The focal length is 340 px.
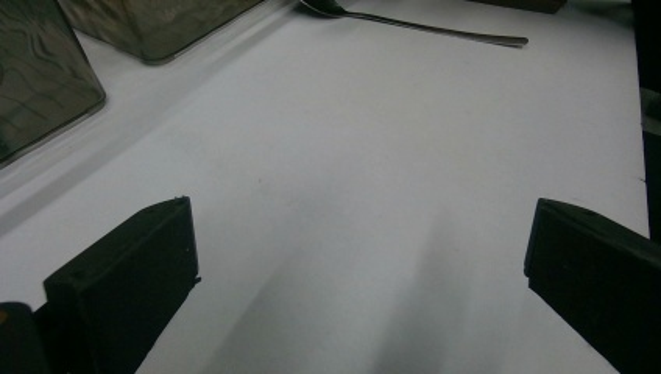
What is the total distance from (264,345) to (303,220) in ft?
0.167

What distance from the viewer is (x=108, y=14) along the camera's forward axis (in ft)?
0.599

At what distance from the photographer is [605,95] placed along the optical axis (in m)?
0.220

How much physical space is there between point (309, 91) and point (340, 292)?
0.391 ft

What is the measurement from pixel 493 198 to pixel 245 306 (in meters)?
0.121

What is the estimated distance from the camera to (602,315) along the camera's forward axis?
0.065 m

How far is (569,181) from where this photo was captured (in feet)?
0.564

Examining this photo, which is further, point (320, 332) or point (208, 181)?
point (208, 181)

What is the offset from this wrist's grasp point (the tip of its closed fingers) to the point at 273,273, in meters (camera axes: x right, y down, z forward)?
(-0.031, 0.025, 0.015)

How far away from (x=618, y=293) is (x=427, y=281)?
0.075 metres

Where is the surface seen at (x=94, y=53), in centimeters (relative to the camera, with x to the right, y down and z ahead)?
(-14.0, -7.9, 19.9)

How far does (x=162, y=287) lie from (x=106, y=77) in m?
0.168

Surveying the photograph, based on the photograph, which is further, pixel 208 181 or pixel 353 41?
pixel 353 41

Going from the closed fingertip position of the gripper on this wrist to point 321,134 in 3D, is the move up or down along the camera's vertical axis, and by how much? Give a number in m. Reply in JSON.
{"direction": "up", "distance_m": 0.035}

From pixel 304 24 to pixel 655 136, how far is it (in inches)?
9.09

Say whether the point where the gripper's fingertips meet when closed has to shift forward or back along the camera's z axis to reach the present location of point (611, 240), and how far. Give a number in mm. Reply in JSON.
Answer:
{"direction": "back", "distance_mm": 50}

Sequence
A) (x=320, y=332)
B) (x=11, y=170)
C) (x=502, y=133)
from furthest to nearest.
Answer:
1. (x=502, y=133)
2. (x=11, y=170)
3. (x=320, y=332)

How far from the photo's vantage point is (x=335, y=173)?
0.529ft

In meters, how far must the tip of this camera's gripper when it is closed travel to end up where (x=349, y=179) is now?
0.048

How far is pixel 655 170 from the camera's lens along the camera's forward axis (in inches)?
7.07

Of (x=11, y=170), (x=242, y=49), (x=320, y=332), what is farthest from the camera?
(x=242, y=49)

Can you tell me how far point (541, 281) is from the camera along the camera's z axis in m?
0.077

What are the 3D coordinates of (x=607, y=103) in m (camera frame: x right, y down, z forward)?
(0.178, -0.054, 0.216)

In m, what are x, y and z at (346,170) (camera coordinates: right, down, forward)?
(0.008, -0.008, 0.163)

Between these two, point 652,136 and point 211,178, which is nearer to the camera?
point 211,178

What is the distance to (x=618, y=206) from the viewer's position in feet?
0.540

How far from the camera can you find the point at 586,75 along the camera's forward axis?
0.234 m
